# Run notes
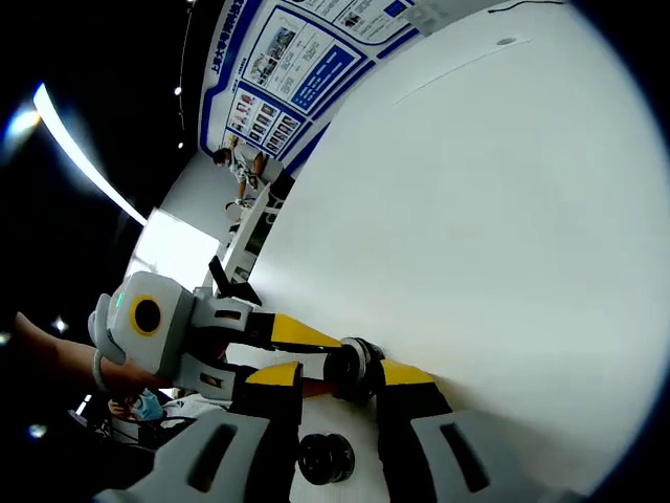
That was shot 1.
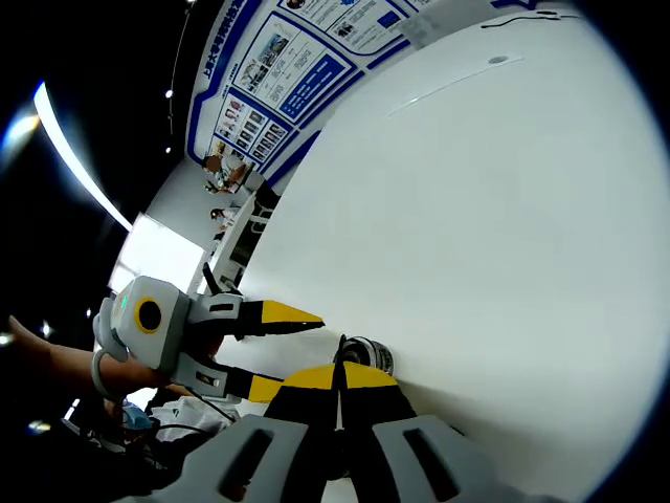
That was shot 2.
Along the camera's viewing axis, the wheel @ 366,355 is 133 millimeters out.
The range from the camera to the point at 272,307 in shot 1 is 332 millimeters.
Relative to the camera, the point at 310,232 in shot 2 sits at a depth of 352 millimeters.
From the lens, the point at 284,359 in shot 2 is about 237 millimeters away.
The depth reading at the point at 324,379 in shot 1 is 128 millimeters.
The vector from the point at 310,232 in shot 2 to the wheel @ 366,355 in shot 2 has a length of 251 millimeters.
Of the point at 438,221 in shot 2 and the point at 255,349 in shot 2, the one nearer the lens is the point at 438,221 in shot 2.
